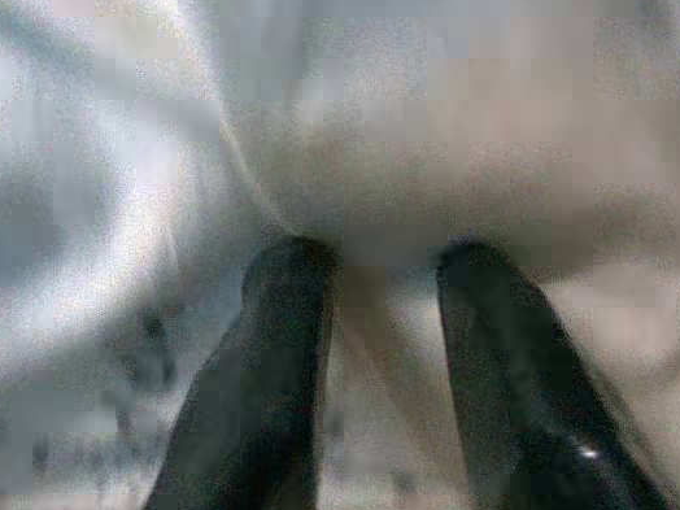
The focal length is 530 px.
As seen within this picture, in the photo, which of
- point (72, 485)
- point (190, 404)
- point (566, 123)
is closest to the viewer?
point (190, 404)

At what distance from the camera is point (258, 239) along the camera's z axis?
0.09m

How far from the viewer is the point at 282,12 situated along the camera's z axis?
2.80 inches

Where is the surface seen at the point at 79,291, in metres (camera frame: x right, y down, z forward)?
(-0.043, 0.006, 0.089)

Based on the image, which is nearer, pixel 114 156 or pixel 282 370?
pixel 282 370

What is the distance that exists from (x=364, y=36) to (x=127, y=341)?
0.209 feet

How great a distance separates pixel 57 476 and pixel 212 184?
0.218ft

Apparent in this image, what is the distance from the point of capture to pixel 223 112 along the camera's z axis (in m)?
0.08

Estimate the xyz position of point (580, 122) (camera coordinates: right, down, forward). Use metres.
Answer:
(0.039, -0.021, 0.083)

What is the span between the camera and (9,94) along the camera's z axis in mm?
78

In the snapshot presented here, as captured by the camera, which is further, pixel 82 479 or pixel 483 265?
pixel 82 479

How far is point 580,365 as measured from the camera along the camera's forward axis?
0.209 ft

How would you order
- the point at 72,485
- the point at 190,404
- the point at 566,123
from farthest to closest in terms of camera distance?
the point at 72,485
the point at 566,123
the point at 190,404

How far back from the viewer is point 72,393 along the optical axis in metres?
0.10

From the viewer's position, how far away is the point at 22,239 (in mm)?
87

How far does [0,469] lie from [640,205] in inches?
4.97

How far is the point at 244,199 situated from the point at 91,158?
0.082 ft

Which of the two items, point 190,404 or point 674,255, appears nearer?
point 190,404

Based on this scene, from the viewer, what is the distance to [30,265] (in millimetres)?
88

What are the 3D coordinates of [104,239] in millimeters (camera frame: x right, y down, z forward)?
(-38, -3, 86)

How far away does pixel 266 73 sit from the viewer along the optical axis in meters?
0.07

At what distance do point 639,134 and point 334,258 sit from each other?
2.16 inches

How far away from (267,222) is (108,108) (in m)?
0.03
